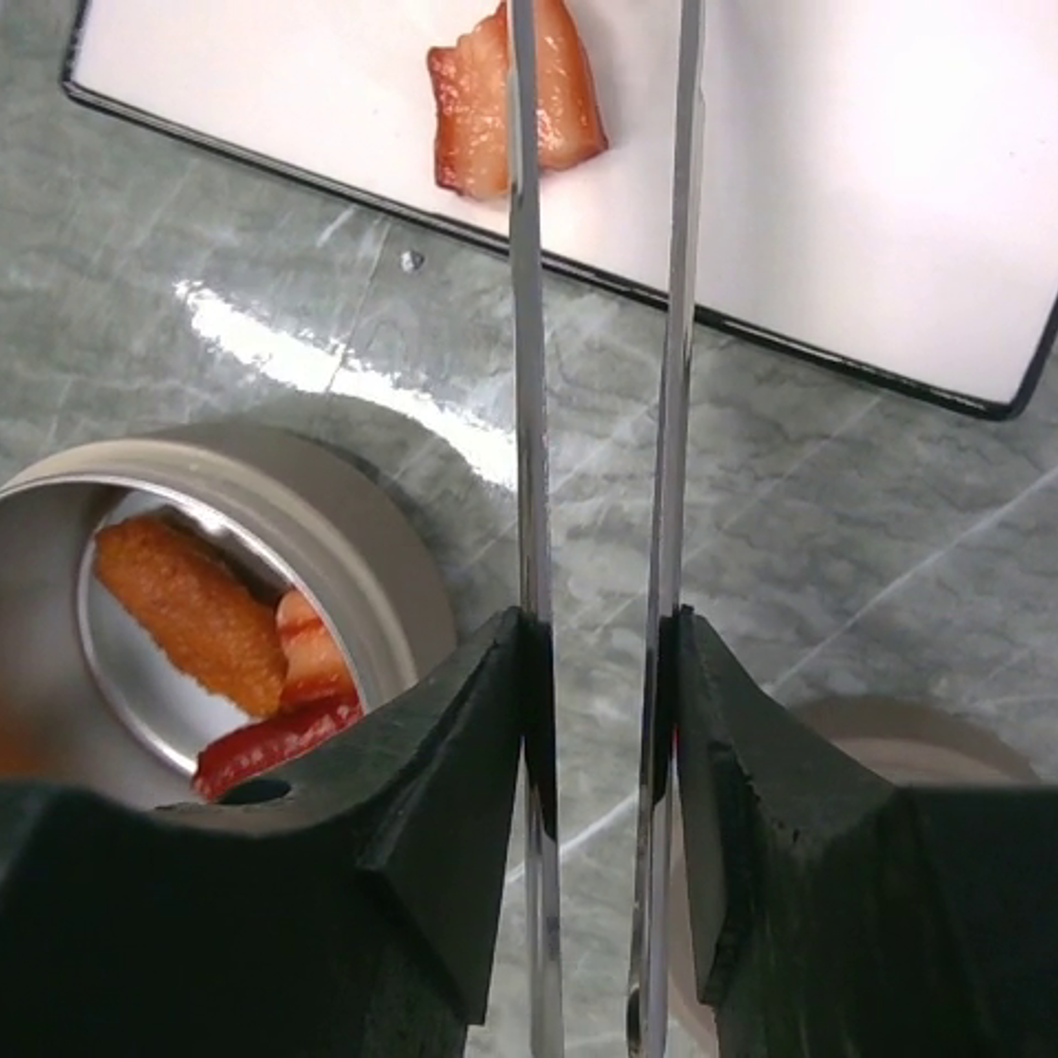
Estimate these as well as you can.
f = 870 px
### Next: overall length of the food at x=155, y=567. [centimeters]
5.9 cm.

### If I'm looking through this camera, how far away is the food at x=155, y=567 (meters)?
0.212 m.

